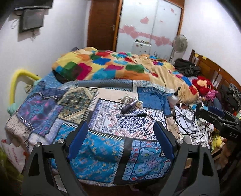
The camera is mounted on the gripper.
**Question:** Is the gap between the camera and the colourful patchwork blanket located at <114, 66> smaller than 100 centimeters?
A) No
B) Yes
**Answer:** B) Yes

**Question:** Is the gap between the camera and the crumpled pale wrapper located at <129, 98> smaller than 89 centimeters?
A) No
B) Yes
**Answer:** B) Yes

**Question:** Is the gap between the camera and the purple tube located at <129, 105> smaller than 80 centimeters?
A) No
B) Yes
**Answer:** B) Yes

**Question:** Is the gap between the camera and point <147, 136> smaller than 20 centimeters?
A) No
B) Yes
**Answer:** A) No

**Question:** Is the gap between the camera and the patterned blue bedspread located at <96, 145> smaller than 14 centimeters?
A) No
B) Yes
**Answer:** A) No

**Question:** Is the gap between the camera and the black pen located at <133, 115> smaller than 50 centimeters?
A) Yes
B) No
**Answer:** A) Yes

